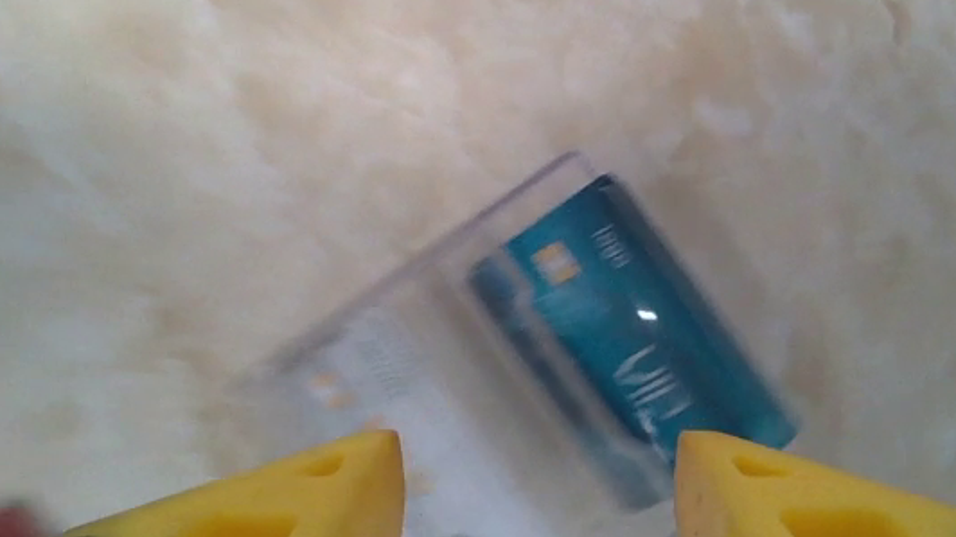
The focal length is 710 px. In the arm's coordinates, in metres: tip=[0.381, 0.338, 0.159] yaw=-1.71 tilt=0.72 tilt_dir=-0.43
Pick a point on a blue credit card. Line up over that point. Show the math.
Blue credit card: at (592, 277)
Where the gripper would land: (448, 420)
Offset right in the picture ≈ 0.037 m
Offset up in the picture ≈ 0.038 m
Picture right, in the arm's axes = (cos(yaw), sin(yaw)) = (cos(-1.71), sin(-1.71)) = (-0.139, -0.990)
Picture up, in the arm's axes = (-sin(yaw), cos(yaw)) = (0.990, -0.139)
Move = offset right × picture right + offset up × picture up = 0.037 × (-0.139, -0.990) + 0.038 × (0.990, -0.139) = (0.032, -0.042) m
New position = tip + move = (0.381, 0.338) + (0.032, -0.042) = (0.413, 0.296) m
Length of the move = √(0.032² + (-0.042)²) = 0.053 m
Lined up to begin with (within 0.02 m)? 0.053 ≥ 0.02, so no
